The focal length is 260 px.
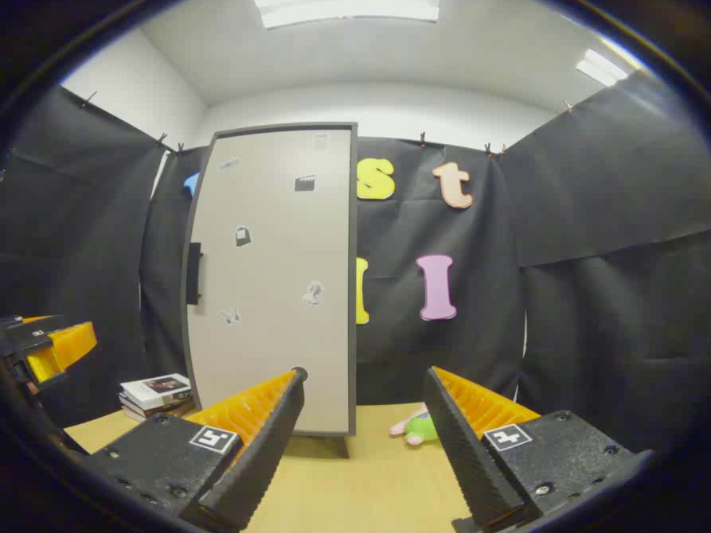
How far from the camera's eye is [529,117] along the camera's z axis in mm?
1300

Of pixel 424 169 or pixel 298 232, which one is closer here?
pixel 298 232

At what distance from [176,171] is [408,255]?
4.907 ft

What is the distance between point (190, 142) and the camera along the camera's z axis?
1.445 meters

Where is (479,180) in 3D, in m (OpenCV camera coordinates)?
(0.640, -0.513, 1.140)

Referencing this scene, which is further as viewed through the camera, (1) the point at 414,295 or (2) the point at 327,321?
(1) the point at 414,295

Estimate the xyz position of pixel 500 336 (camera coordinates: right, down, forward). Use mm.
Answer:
(700, 380, 1043)

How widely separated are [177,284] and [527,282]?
1.762 meters

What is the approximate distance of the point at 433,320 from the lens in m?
1.089

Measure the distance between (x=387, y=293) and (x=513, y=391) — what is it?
3.050 feet

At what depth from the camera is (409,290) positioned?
3.639 ft

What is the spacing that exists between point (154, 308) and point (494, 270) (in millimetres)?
1784

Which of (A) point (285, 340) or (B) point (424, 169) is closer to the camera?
(A) point (285, 340)

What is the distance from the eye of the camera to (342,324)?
0.510 meters

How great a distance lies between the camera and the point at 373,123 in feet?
4.529

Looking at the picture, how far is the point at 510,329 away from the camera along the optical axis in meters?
1.040

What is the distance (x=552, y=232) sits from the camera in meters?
0.860
